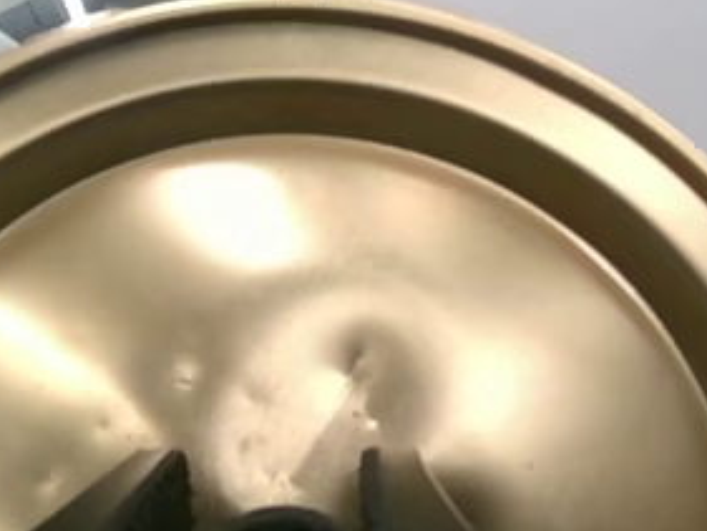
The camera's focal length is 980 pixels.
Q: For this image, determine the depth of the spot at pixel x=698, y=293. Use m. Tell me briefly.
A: The spot at pixel x=698, y=293 sits 0.152 m from the camera.
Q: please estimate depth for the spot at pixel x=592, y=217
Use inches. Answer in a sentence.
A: In camera coordinates, the spot at pixel x=592, y=217 has a depth of 6.2 in.
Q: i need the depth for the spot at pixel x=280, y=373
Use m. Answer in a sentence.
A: The distance from the camera to the spot at pixel x=280, y=373 is 0.152 m.
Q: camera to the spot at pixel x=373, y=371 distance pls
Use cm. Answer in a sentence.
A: The camera sees the spot at pixel x=373, y=371 at a depth of 15.3 cm.
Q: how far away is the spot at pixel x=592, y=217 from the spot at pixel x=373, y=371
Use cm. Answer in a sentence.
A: The spot at pixel x=373, y=371 and the spot at pixel x=592, y=217 sit about 4.3 cm from each other.
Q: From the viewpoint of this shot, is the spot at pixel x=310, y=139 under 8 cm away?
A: no
